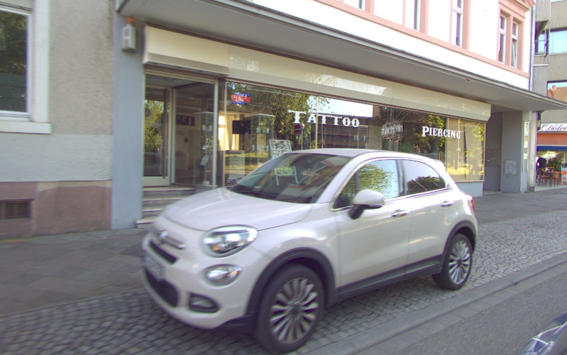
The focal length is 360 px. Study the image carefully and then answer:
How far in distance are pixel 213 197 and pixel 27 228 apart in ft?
12.6

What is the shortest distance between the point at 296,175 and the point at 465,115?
37.9ft

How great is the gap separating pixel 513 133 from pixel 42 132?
18.1m

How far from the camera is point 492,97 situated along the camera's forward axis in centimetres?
1394

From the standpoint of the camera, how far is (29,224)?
525 centimetres

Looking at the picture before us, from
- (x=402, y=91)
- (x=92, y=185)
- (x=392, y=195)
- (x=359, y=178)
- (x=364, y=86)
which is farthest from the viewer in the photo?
(x=402, y=91)

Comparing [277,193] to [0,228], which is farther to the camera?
[0,228]

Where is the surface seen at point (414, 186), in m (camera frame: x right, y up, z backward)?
(1.63, -0.10, -4.58)

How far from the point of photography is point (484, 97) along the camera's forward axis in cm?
1373

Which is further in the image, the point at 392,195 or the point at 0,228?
the point at 0,228

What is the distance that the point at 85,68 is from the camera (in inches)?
221

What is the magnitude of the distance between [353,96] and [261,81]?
2.97 meters

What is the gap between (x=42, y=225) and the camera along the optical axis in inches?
211

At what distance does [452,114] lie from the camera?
12.7m

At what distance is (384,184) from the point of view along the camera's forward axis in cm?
410

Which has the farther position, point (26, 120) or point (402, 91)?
point (402, 91)

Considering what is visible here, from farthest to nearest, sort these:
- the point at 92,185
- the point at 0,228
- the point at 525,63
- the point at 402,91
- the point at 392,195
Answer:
the point at 525,63
the point at 402,91
the point at 92,185
the point at 0,228
the point at 392,195

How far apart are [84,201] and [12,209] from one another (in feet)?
3.29

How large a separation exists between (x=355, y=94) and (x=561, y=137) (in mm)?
26811

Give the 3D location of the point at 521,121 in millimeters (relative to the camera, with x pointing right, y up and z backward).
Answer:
(10471, 2400, -16437)

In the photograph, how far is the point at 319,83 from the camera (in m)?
8.54

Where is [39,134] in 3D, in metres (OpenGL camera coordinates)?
(-3.80, 0.64, -5.27)

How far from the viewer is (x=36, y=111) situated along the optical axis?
5.25m
